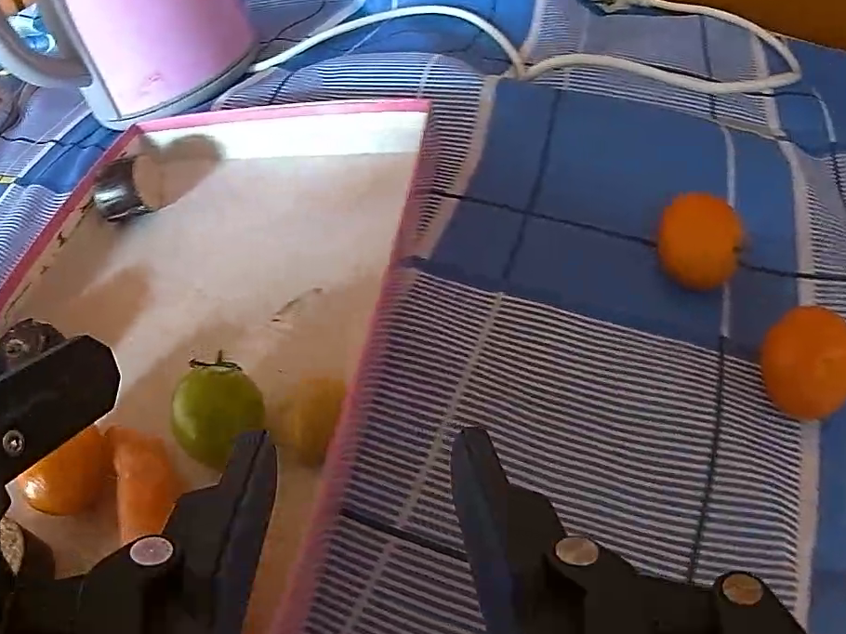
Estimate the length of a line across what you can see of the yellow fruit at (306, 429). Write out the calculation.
Actual size ≈ 2.8 cm
Opposite edges: (296, 459), (325, 377)
Size in pixels = √((325 - 296)² + (459 - 377)²) = 87 px
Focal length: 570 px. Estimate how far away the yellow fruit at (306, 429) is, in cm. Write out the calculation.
Depth = focal length × actual size / size in pixels = 570 × 2.8 / 87 = 18.3 cm
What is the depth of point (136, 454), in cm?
17.8
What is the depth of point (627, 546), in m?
0.148
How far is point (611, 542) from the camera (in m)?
0.150
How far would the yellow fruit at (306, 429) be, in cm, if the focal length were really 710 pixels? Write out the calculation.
Depth = focal length × actual size / size in pixels = 710 × 2.8 / 87 = 22.9 cm
